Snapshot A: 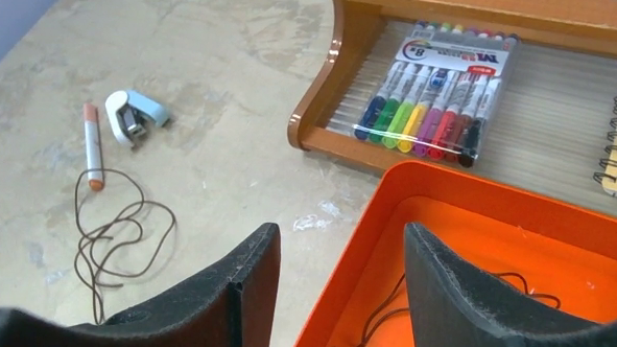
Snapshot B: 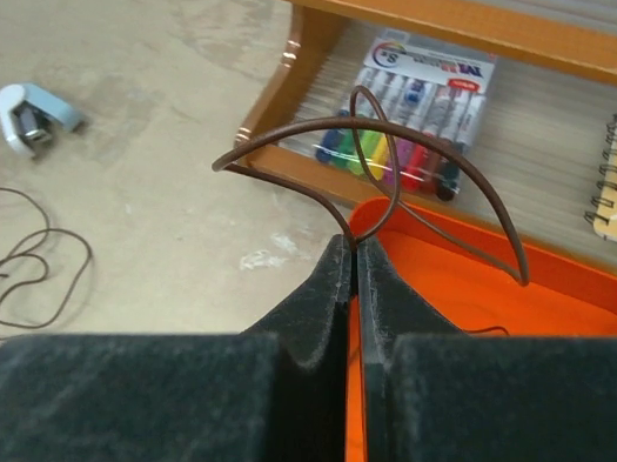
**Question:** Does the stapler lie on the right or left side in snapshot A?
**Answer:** Left.

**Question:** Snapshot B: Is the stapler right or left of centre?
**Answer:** Left.

